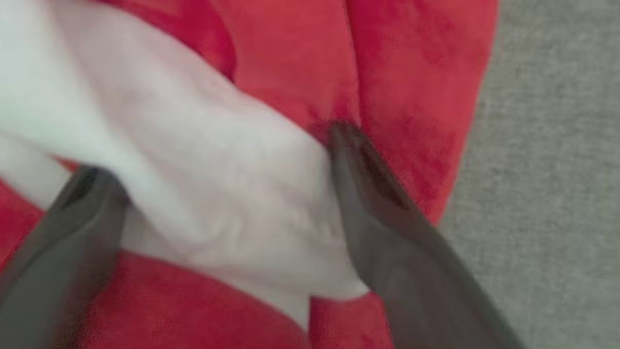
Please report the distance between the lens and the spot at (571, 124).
9.9 centimetres
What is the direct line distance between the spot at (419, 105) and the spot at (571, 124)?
2.7 centimetres
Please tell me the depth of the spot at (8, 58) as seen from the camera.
7.3 centimetres
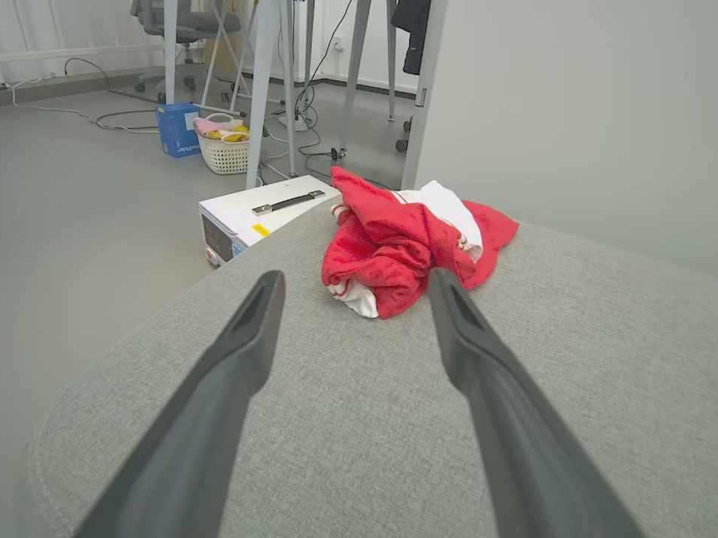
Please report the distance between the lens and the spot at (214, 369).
7.3 centimetres
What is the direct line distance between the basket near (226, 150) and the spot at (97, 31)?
179.2 centimetres
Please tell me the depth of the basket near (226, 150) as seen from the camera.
127.7 centimetres
